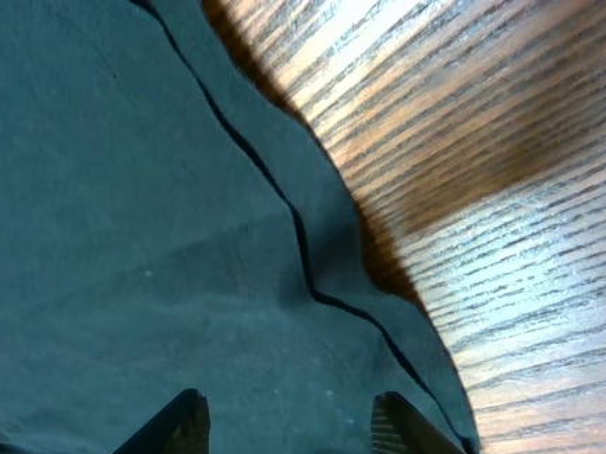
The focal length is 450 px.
### Give the fingertip-relative position of the black cloth at [105, 244], gripper frame. Use cm. Roughly is fine. Write numbers in words.
Left: seven centimetres / up: one centimetre / forward: seven centimetres.

